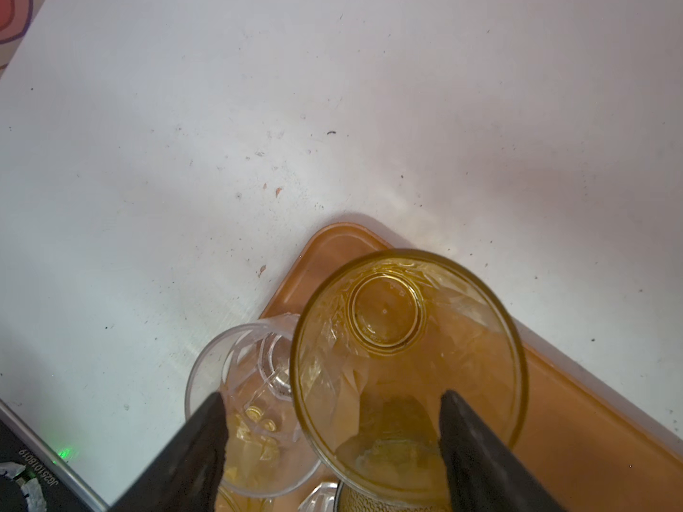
Q1. Euclidean distance, fingertips → the orange-brown rectangular tray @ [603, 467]?
A1. ~0.258 metres.

